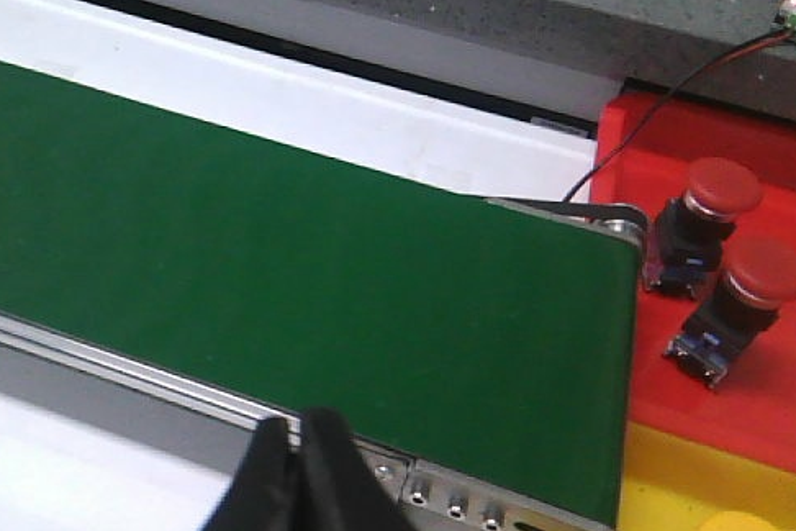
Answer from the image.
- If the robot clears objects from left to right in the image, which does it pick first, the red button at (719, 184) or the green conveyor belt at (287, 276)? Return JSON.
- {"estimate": "the green conveyor belt"}
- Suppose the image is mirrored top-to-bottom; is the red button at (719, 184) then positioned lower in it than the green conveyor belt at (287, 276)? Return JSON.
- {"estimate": "yes"}
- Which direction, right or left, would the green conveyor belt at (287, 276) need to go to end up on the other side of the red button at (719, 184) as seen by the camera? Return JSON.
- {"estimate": "right"}
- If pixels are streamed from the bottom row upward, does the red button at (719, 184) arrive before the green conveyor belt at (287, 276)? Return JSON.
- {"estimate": "no"}
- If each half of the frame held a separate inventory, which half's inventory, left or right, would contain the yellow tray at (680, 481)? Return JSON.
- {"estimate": "right"}
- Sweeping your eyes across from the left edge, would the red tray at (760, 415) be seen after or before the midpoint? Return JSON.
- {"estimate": "after"}
